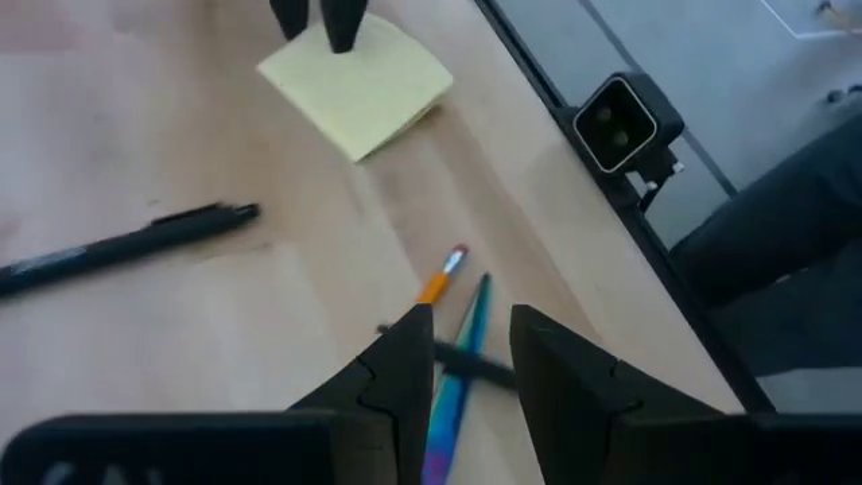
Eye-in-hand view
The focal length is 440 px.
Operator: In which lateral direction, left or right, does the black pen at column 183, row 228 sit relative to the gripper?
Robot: Left, as far as I can tell.
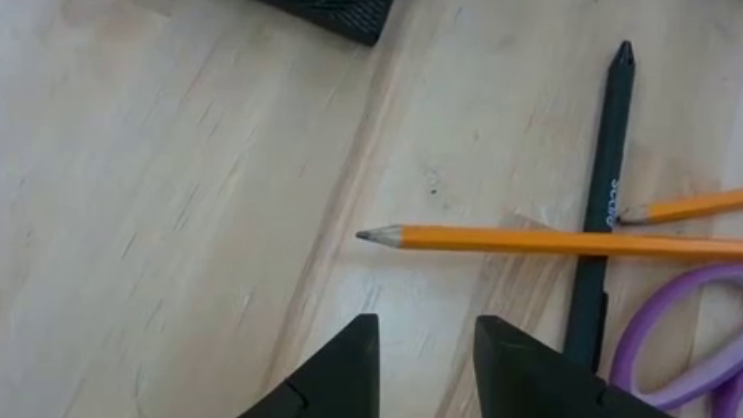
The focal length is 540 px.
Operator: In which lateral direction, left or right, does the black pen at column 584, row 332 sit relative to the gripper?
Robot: Right, as far as I can tell.
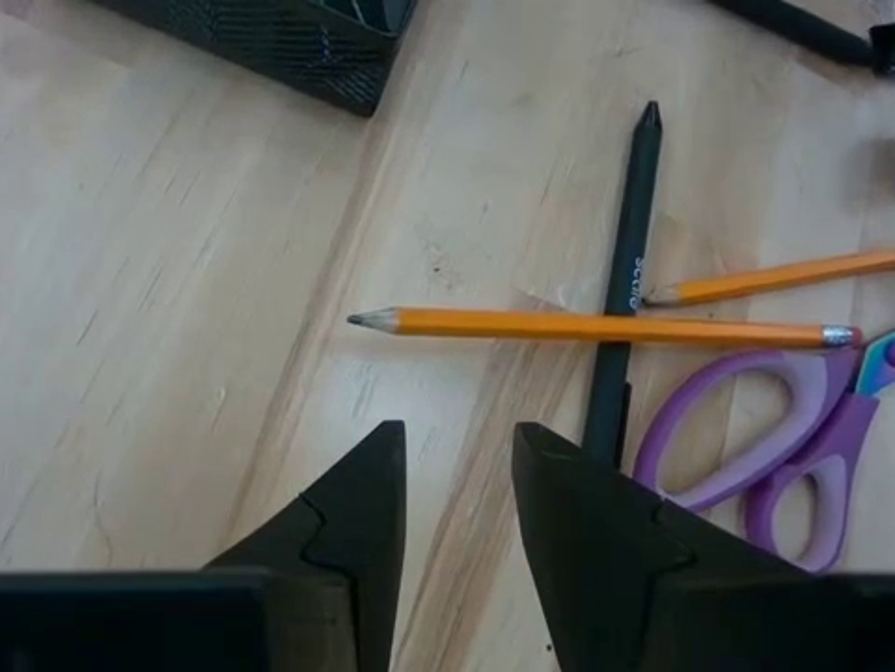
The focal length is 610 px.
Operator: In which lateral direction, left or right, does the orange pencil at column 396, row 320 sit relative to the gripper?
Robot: Left, as far as I can tell.
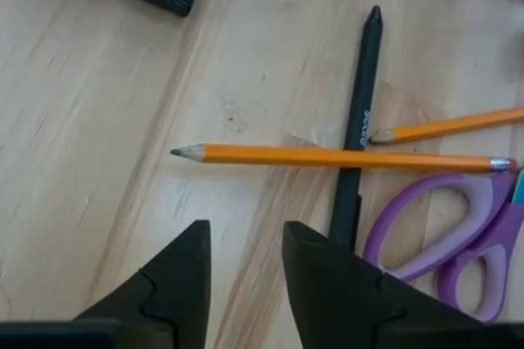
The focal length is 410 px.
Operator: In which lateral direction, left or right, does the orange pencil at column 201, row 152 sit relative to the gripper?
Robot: Left, as far as I can tell.
